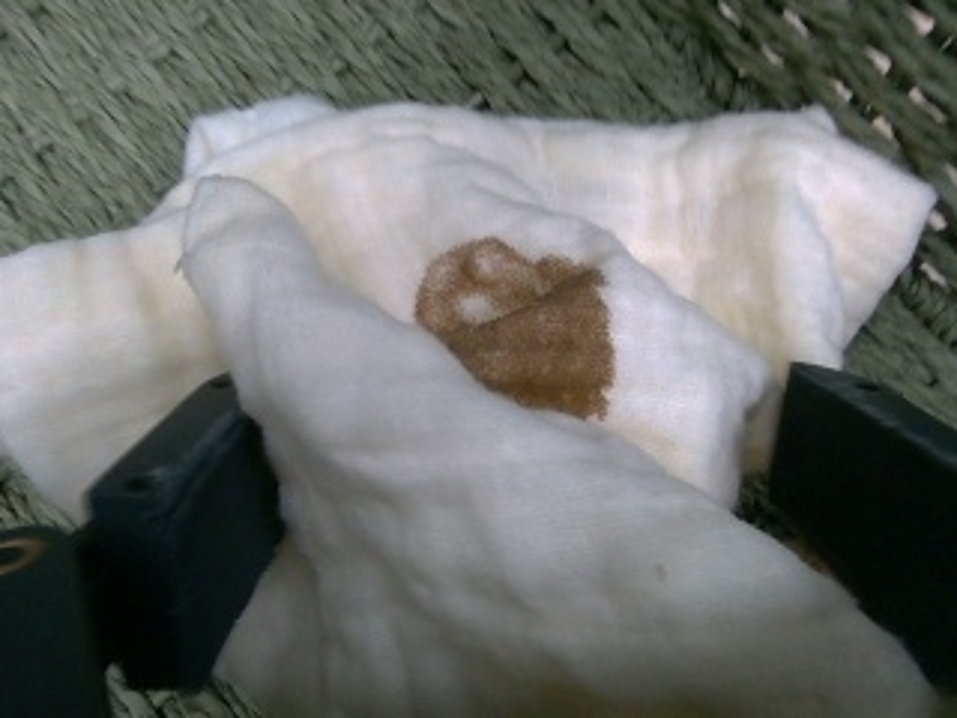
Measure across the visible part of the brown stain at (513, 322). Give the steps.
True size: about 2.6 cm
Endpoints: (420, 295), (612, 351)
Size in pixels = sqrt((612 - 420)^2 + (351 - 295)^2) = 200 px
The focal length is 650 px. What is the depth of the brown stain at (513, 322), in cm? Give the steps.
Depth = focal length * true size / size in pixels = 650 * 2.6 / 200 = 8.4 cm
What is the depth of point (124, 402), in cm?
9.0
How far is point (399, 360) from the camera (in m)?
0.074
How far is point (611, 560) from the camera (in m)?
0.065
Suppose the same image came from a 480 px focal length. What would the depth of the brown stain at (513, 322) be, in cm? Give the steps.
Depth = focal length * true size / size in pixels = 480 * 2.6 / 200 = 6.2 cm
